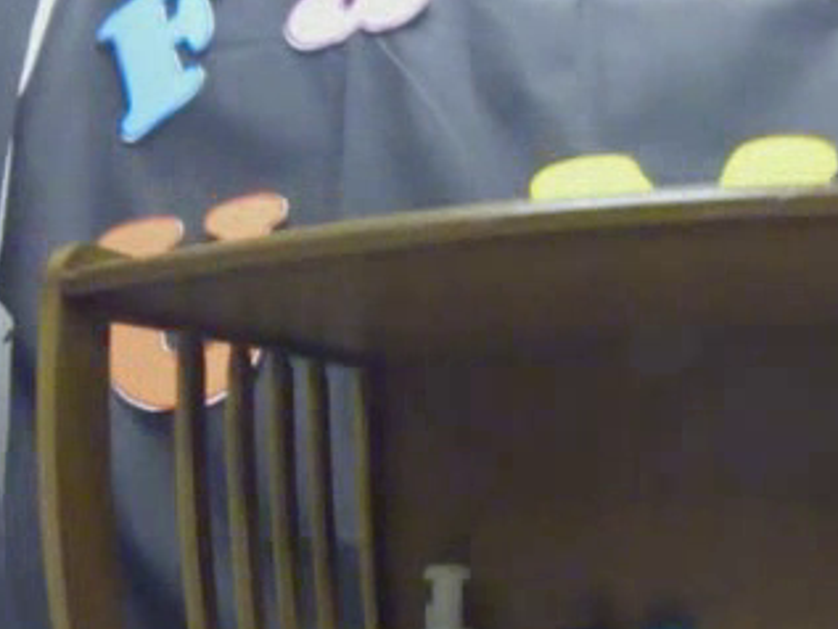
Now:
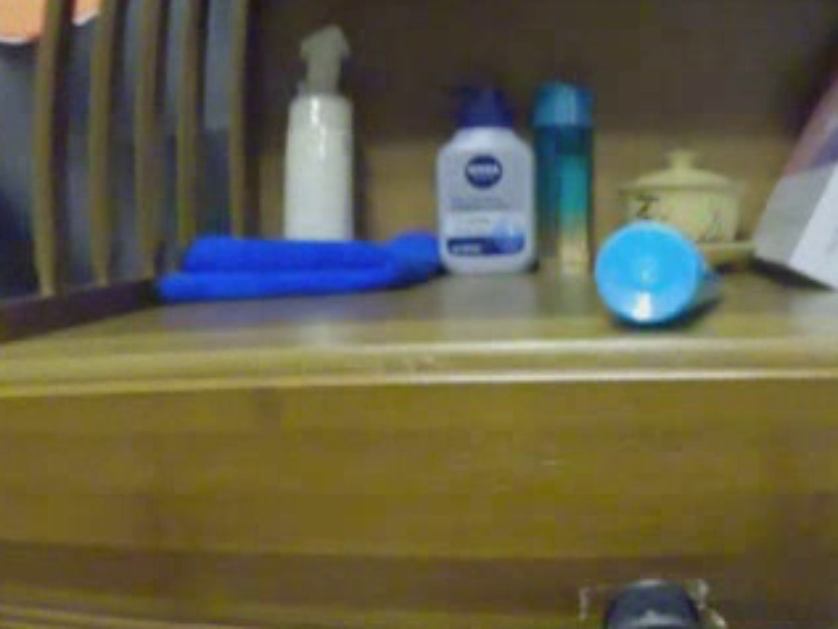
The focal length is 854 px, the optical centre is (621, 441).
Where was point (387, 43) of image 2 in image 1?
[503, 553]
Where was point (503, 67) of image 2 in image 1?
[612, 601]
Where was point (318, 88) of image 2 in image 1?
[444, 619]
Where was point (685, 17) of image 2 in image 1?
[783, 536]
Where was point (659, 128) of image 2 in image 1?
out of view
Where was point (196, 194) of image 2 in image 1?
out of view
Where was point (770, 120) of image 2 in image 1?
out of view
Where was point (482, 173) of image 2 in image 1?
out of view
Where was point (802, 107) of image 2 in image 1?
out of view
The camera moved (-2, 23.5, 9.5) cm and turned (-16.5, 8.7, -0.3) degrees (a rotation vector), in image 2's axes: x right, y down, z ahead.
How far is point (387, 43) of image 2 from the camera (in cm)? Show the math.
In image 1: (503, 553)
Lens distortion: too large to triangulate
Estimated depth ≈ 51.4 cm
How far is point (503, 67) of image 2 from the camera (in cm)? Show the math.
In image 1: (612, 601)
Lens distortion: too large to triangulate
Estimated depth ≈ 52.2 cm
